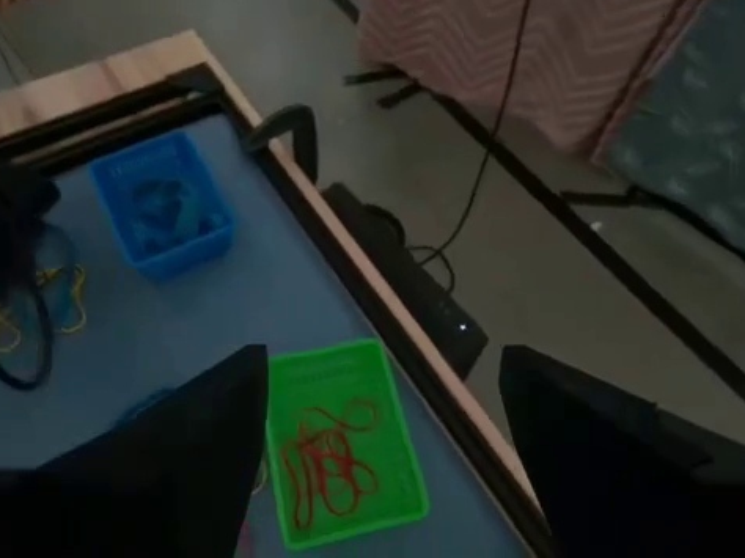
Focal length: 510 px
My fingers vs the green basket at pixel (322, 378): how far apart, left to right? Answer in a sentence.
My estimate is 0.029 m left.
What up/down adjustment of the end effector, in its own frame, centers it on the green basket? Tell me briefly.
Estimate: 0.200 m down.
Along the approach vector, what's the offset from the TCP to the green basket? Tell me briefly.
Estimated 0.319 m.
